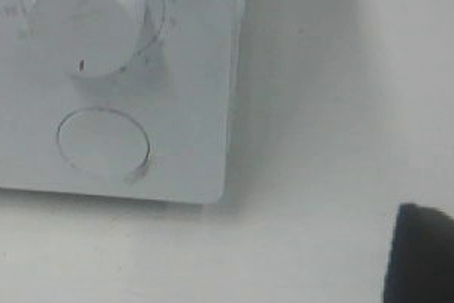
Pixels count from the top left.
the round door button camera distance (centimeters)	29
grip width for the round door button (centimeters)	4
